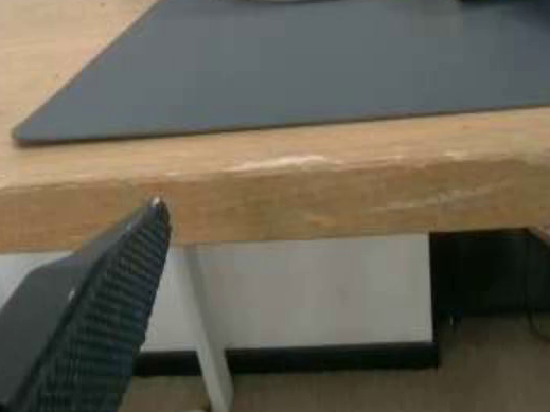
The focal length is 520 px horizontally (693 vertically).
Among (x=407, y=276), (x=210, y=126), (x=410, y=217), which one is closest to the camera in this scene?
(x=410, y=217)

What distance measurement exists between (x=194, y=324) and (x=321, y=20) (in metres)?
0.850

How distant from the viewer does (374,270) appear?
1.025 m

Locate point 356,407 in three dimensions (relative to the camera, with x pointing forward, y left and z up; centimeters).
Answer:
(104.3, -16.4, -29.8)

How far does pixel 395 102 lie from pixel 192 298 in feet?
2.944

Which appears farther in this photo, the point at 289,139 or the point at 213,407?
the point at 213,407

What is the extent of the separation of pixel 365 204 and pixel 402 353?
3.173 ft

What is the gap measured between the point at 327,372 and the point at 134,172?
0.983 meters

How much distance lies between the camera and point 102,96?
241mm

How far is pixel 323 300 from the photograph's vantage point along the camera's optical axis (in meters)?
1.070

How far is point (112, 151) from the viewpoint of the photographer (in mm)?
203

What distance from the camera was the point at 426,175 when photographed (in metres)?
0.162

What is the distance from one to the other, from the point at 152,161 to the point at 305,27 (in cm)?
11.0

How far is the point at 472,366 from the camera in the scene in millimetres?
1058

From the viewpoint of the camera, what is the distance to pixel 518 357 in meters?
1.048

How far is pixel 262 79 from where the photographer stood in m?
0.225

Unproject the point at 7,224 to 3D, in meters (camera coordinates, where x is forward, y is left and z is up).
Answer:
(0.202, 0.096, -0.004)

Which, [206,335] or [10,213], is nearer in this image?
[10,213]

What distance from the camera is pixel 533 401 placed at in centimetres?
97.4

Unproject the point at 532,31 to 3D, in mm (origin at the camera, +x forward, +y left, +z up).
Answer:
(213, -113, 57)

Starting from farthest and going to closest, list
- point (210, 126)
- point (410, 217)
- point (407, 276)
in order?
1. point (407, 276)
2. point (210, 126)
3. point (410, 217)

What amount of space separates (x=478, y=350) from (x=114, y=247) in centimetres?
110.5

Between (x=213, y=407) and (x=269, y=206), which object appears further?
(x=213, y=407)
